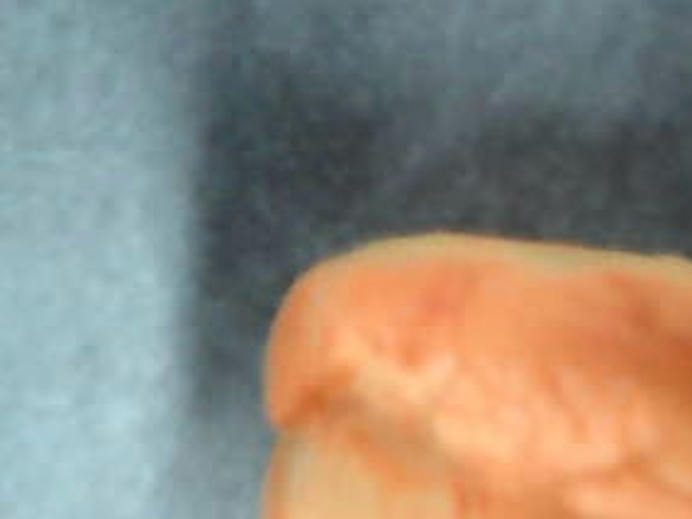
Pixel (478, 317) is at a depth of 10.9 centimetres.
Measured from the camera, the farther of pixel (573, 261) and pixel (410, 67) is pixel (410, 67).
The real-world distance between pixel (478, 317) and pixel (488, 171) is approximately 3.9 centimetres.
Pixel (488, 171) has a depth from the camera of 14.3 centimetres.
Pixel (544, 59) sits 13.9 centimetres from the camera.
